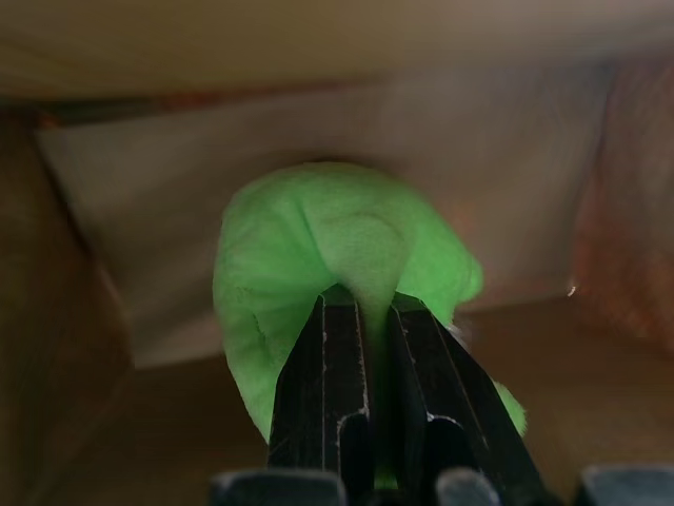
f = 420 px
What's the range from the camera to pixel 308,327? approximately 7.5 cm
Distance from pixel 277,244 to the lime-green plush toy @ 337,242? approximately 1.6 cm
What is the depth value of the lime-green plush toy @ 337,242? approximately 9.2 cm
how far away is pixel 98,271 from the camera in this shot approximately 18.3 cm
Report the depth value at pixel 277,244. approximately 10.0 cm
Of pixel 325,346 and pixel 314,261, is the latter farther from the camera? (yes/no) yes
